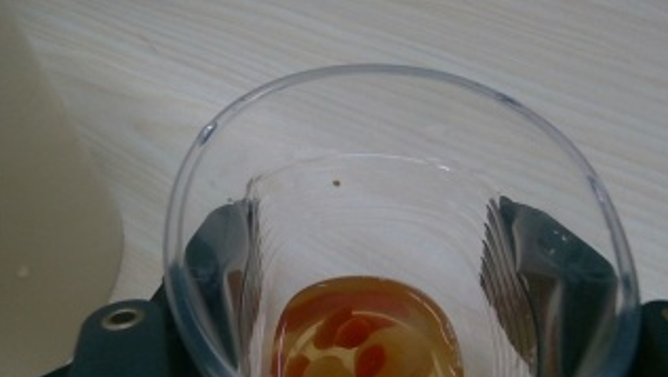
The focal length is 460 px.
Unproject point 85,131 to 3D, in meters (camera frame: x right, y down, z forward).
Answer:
(-0.127, -0.029, 0.233)

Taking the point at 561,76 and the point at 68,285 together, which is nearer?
the point at 68,285

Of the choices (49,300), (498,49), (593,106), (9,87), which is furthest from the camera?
(498,49)

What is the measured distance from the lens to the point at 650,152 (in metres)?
0.229

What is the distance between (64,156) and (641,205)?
0.782 ft

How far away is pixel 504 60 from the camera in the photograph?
0.270 m

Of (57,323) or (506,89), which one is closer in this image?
(57,323)

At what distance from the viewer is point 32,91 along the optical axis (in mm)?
132

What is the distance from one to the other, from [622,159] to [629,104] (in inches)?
1.69

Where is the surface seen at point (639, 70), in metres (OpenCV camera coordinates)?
(0.177, -0.068, 0.267)

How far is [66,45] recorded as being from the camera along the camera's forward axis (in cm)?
27.3

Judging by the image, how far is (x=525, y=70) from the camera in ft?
0.870

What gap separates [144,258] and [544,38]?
10.19 inches

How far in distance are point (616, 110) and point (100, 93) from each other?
10.99 inches

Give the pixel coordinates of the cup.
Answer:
(403, 266)

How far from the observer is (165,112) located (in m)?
0.241

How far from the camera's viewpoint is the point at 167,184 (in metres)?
0.214

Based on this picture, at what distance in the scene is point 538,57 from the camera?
272mm
